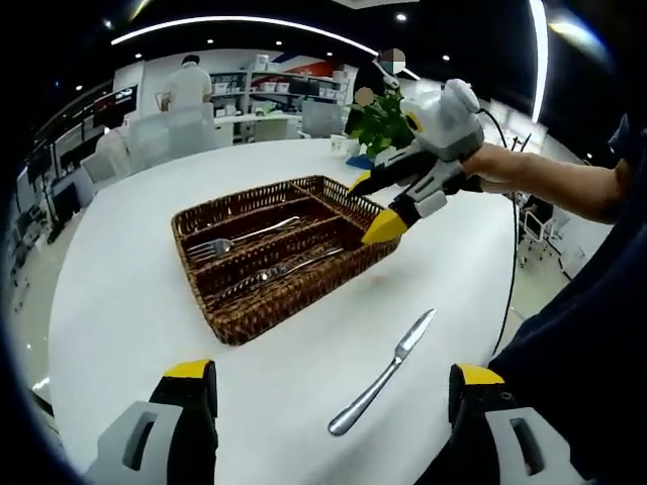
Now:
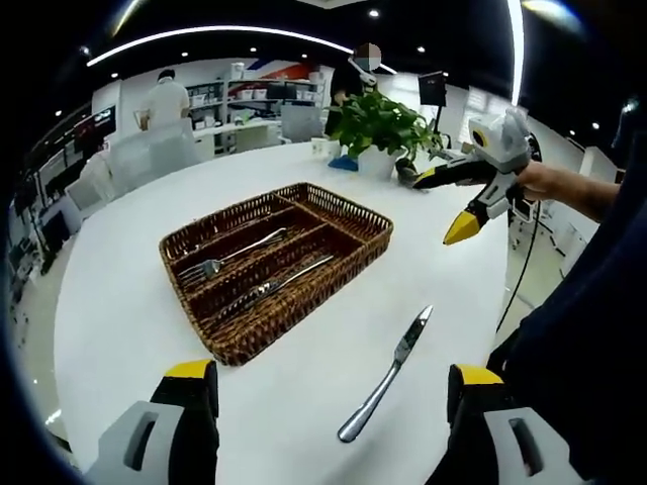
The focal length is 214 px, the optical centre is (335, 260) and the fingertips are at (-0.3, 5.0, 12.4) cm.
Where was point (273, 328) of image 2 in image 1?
[276, 312]
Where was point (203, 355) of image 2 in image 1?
[203, 341]
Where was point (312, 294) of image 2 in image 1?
[319, 282]
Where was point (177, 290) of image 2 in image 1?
[185, 263]
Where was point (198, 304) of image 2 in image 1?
[204, 280]
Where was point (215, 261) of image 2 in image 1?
[226, 240]
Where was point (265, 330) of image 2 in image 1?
[268, 312]
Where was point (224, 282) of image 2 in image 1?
[233, 261]
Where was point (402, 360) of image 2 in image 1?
[402, 358]
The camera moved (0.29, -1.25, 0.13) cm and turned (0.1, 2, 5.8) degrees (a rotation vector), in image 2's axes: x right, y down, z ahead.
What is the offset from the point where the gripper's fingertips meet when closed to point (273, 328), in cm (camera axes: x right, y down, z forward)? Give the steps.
Same point in image 1: (276, 312)
Lens distortion: too large to triangulate
Depth ≈ 22.1 cm
Right of the camera ≈ -6.8 cm
Down from the camera ≈ 7.6 cm
From the fingertips = (right, down, depth) - fingertips = (-6.8, 7.6, 22.1) - (-0.3, 5.0, 12.4) = (-6.5, 2.6, 9.7) cm
Would closing now pinch that exact spot? no
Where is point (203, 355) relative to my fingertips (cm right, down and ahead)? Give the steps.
Same point in image 1: (203, 341)
Lens distortion: too large to triangulate
Depth ≈ 20.1 cm
Right of the camera ≈ -15.7 cm
Down from the camera ≈ 11.3 cm
From the fingertips = (right, down, depth) - fingertips = (-15.7, 11.3, 20.1) - (-0.3, 5.0, 12.4) = (-15.4, 6.3, 7.7) cm
Would closing now pinch that exact spot? no
